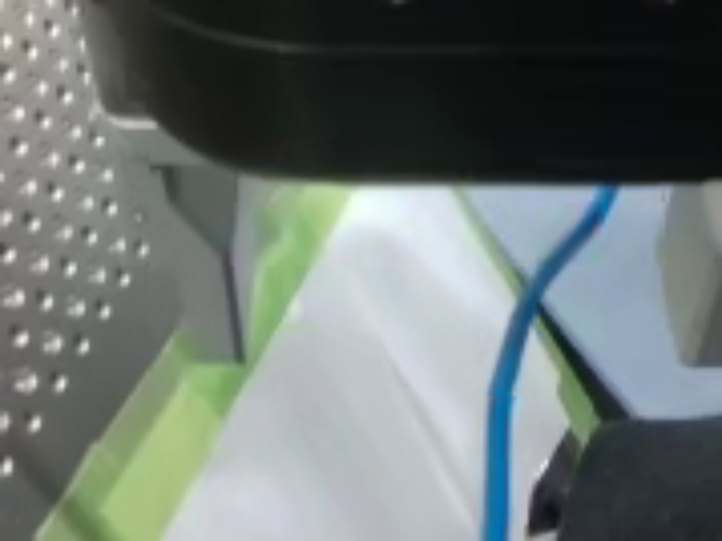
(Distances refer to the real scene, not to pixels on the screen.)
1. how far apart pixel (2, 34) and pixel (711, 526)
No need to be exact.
504 millimetres
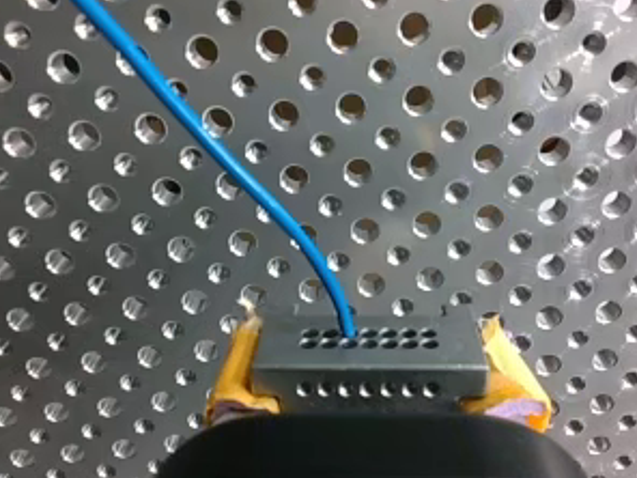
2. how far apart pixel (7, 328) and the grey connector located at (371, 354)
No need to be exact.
164 millimetres
